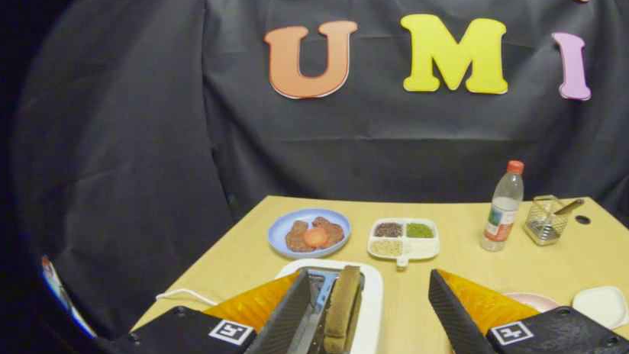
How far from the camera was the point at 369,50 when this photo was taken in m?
0.667

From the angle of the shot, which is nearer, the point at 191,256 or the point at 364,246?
the point at 364,246

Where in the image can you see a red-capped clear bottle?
(503,207)

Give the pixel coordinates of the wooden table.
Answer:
(456, 268)

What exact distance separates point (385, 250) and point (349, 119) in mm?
482

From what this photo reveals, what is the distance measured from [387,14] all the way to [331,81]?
0.320 meters

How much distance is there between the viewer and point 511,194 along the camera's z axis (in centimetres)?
35.5

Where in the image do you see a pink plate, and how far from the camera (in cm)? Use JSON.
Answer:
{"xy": [533, 300], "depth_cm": 22.5}

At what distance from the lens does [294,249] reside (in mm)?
522

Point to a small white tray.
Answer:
(601, 305)

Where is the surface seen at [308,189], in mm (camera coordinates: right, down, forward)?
(-21, 51, 870)

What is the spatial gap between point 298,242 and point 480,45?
85.4cm

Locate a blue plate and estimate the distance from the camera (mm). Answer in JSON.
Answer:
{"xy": [281, 234], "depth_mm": 586}

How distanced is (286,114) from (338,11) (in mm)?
439

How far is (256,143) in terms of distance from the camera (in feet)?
2.734

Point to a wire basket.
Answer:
[546,220]

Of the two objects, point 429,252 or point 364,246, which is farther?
point 364,246

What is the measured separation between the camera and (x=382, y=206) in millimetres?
694

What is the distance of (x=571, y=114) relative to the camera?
18.76 inches

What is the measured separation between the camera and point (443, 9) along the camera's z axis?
0.525 meters

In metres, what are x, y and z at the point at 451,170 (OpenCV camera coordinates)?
(0.451, -0.022, 0.728)

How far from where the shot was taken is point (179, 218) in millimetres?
720

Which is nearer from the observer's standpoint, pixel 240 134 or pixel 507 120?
pixel 507 120
